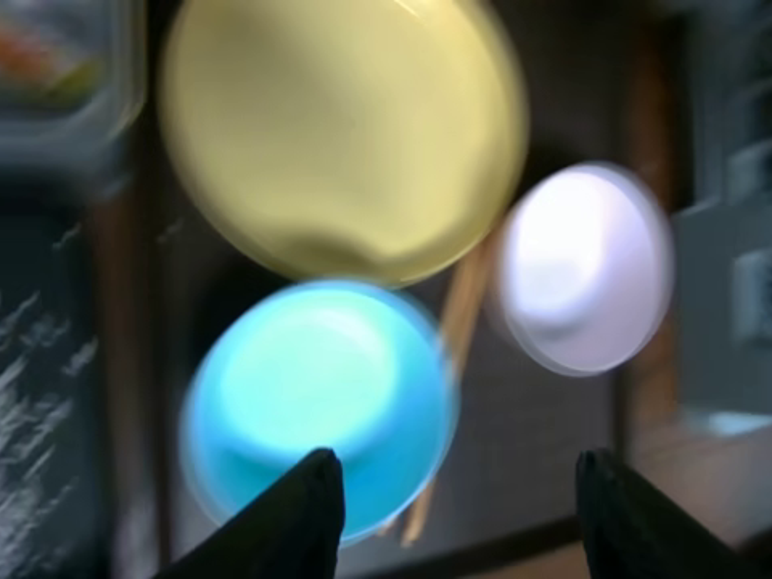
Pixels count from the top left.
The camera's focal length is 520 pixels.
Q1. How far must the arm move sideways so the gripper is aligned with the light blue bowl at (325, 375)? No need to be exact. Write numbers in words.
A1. Left: sixty-nine millimetres.

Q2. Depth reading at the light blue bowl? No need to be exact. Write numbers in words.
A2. Two hundred eighty millimetres.

